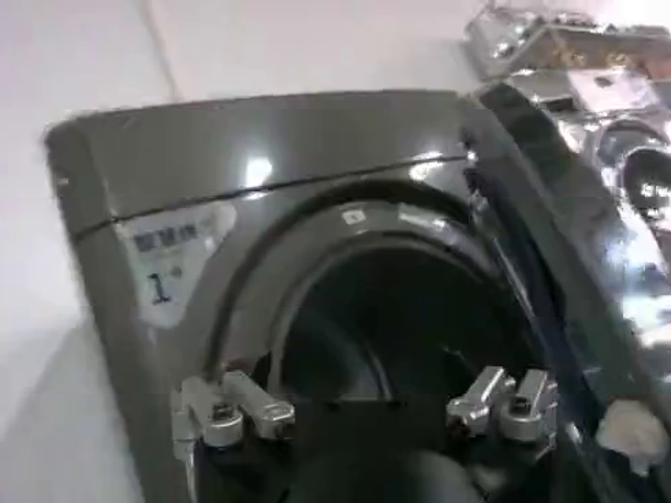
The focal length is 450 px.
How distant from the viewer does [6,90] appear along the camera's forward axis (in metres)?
1.304

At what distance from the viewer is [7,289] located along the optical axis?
112.6cm

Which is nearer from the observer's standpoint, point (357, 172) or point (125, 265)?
point (125, 265)

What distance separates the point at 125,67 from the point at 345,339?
1375mm

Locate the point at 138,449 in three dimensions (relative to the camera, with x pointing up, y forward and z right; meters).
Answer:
(-0.198, 0.450, -0.197)

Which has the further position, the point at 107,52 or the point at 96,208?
the point at 107,52

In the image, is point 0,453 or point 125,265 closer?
point 125,265

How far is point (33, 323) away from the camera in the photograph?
1122 mm

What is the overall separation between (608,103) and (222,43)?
1352mm

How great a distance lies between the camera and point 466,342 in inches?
25.86

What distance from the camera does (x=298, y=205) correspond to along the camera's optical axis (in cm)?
56.0

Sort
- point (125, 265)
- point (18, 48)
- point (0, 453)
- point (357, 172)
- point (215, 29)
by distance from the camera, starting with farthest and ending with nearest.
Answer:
1. point (215, 29)
2. point (18, 48)
3. point (0, 453)
4. point (357, 172)
5. point (125, 265)

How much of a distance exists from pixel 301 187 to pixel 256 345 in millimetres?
211

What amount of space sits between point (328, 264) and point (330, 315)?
6.7 centimetres

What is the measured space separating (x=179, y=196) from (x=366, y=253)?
0.231 m

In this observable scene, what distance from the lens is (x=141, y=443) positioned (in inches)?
17.66

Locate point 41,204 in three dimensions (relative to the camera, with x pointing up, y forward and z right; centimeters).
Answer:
(12.8, 123.0, -79.9)

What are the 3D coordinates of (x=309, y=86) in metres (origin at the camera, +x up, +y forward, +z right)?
(0.674, 1.857, -0.105)

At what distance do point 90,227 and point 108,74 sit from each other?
1.225 m

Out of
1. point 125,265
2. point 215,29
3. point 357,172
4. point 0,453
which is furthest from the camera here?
point 215,29

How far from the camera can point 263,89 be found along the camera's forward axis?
1737mm

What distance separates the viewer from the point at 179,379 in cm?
45.1

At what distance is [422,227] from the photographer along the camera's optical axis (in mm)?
625
